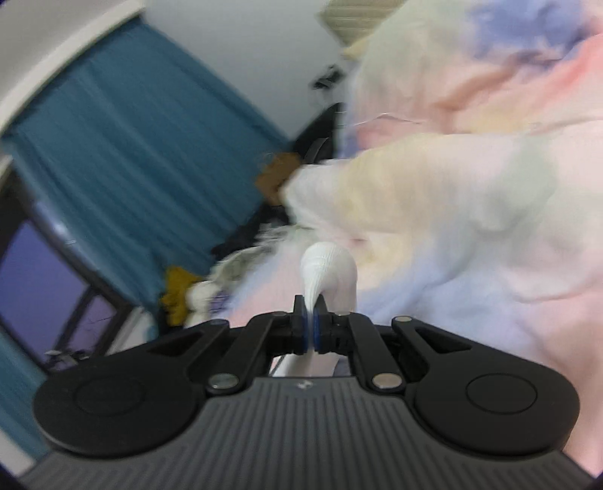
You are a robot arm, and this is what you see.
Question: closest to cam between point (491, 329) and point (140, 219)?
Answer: point (491, 329)

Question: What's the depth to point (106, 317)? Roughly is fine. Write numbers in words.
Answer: one hundred fifty-three centimetres

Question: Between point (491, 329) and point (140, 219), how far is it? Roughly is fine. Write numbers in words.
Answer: one hundred seventy-two centimetres

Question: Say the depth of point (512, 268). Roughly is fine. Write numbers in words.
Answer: nineteen centimetres

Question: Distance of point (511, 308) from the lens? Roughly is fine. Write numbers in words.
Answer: seventeen centimetres

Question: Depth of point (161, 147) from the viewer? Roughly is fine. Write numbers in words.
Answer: one hundred fifty-three centimetres

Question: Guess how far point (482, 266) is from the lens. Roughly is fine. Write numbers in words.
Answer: twenty-two centimetres

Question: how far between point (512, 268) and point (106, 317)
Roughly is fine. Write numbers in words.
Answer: two hundred thirteen centimetres

